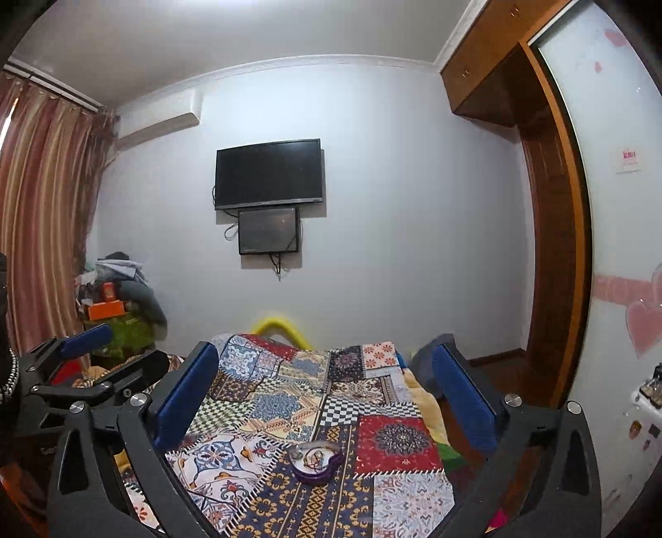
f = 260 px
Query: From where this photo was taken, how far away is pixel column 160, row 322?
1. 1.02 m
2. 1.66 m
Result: 2. 1.66 m
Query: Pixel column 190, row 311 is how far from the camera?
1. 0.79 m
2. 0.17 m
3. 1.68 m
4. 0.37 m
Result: 3. 1.68 m
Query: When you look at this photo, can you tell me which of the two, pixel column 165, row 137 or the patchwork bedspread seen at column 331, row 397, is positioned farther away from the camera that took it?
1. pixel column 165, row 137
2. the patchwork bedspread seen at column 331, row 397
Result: 1. pixel column 165, row 137
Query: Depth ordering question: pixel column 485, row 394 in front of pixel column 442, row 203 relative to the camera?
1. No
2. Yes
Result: 2. Yes
